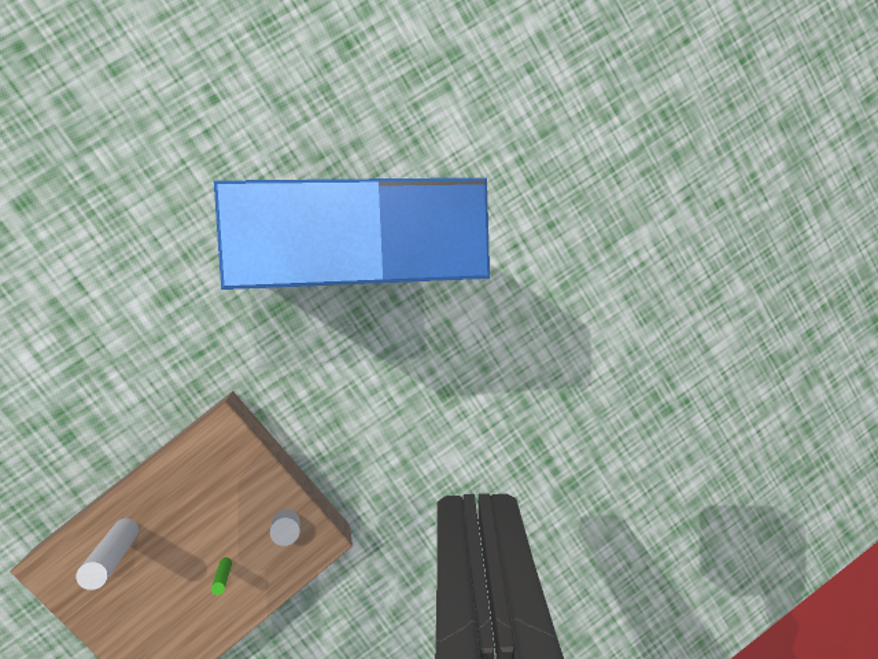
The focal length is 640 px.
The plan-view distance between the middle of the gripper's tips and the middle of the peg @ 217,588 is 3.1in.
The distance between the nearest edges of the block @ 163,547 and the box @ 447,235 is 1.6in.
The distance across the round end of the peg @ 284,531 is 0.4in.
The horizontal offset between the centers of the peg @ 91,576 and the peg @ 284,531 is 2.0in.
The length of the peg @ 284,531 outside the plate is 0.3in.
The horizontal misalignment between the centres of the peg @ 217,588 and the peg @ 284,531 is 0.9in.
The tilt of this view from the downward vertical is 12°.
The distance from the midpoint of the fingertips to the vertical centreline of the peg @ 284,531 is 2.2in.
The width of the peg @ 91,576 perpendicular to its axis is 0.3in.
